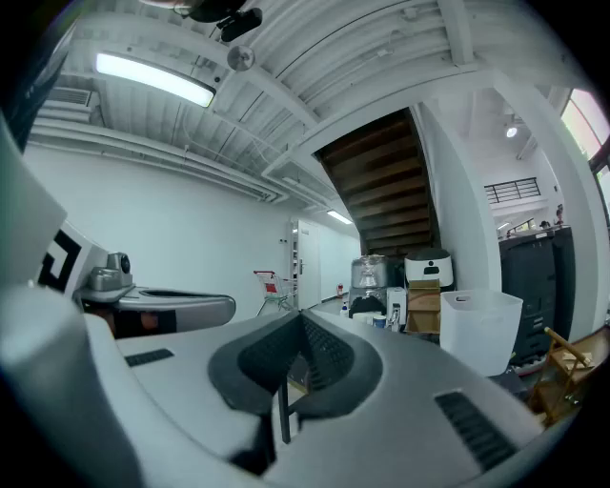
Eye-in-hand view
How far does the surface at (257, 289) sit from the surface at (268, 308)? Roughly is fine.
41 centimetres
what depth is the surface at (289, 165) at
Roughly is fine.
218 centimetres
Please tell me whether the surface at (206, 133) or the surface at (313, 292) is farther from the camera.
the surface at (313, 292)
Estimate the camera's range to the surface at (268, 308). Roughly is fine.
240 centimetres
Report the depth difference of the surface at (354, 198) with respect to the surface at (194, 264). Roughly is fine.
50 centimetres
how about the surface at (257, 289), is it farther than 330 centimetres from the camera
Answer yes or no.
no
